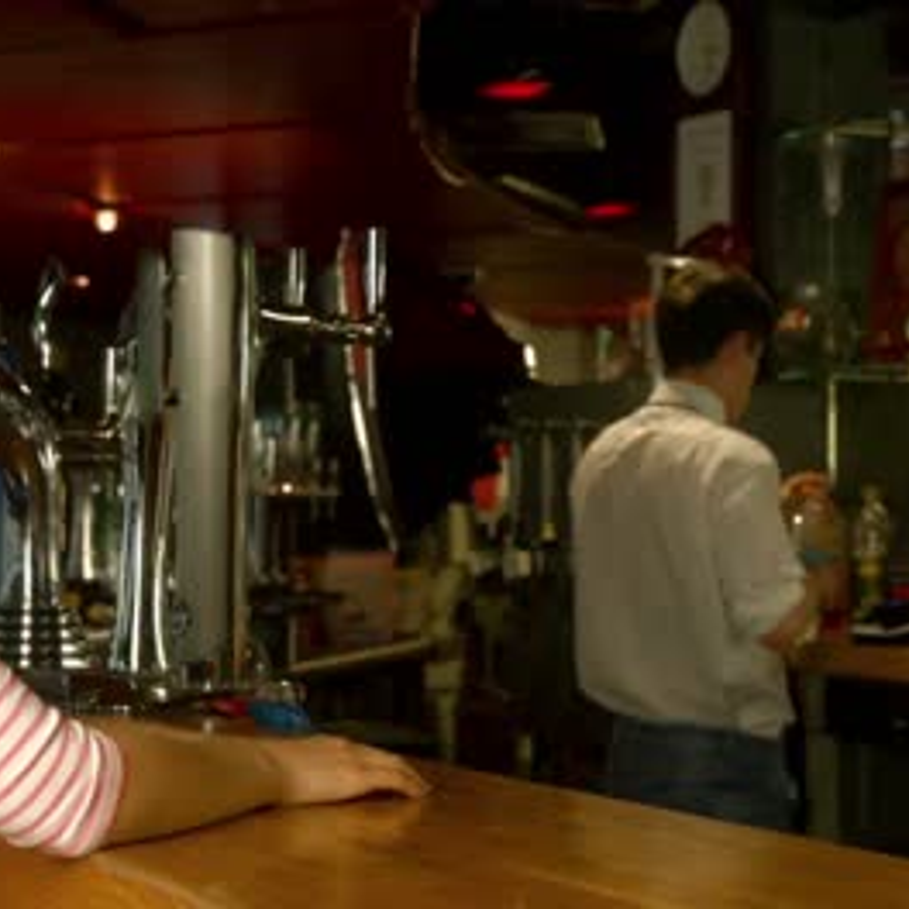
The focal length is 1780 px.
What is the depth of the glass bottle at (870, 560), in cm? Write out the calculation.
Endpoints: (869, 484), (869, 615)
Physical size ≈ 27.8 cm
Size in pixels = 615 − 484 = 131 px
Distance from the camera = focal length × physical size / size in pixels = 1780 × 27.8 / 131 = 377.7 cm
